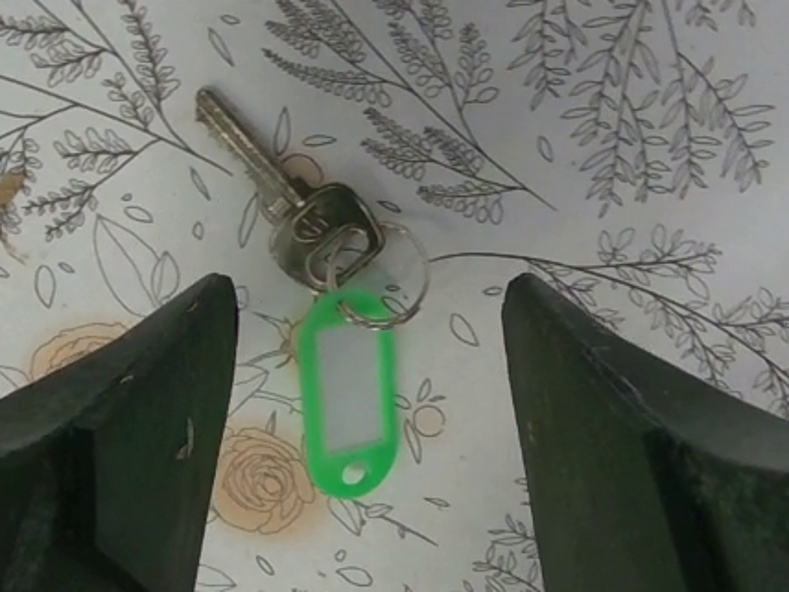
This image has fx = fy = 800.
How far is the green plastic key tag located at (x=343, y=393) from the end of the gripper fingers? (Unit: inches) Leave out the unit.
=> 1.5
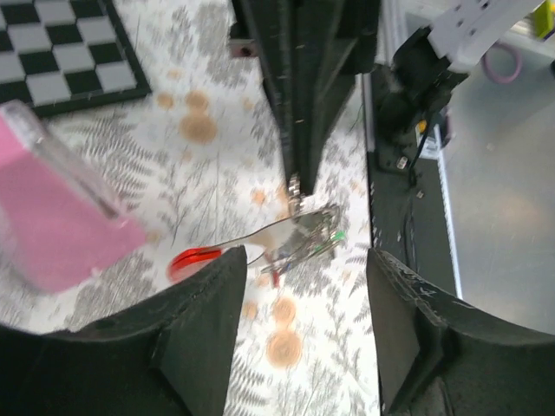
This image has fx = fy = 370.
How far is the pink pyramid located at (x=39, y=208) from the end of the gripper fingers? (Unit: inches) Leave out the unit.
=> 8.6
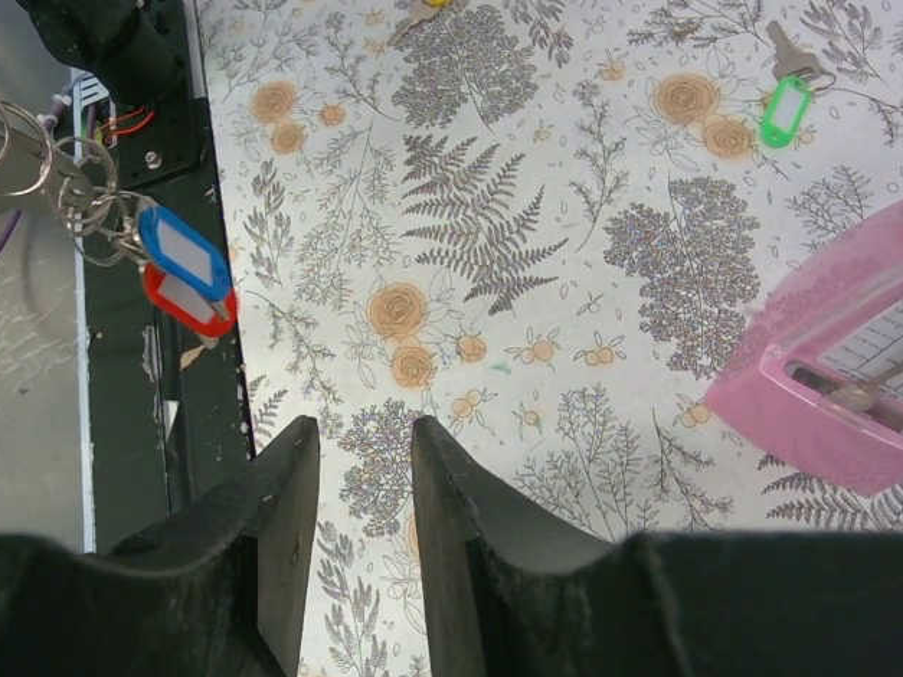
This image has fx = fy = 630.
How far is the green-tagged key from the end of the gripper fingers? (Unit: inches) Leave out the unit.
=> 15.8
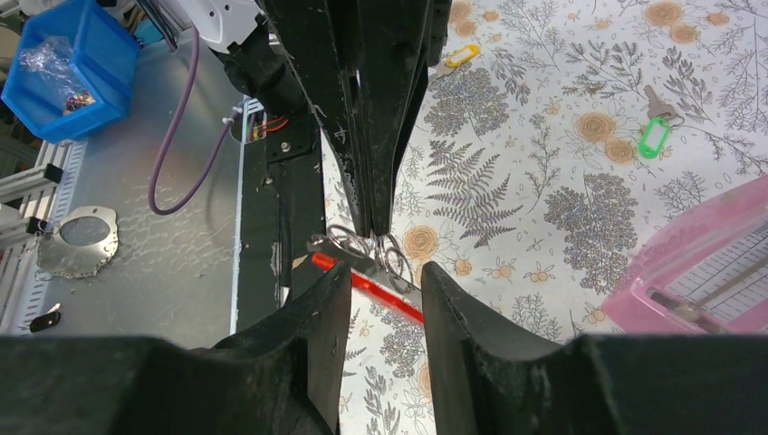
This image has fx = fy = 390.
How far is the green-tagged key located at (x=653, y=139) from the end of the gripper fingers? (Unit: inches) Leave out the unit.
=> 16.0
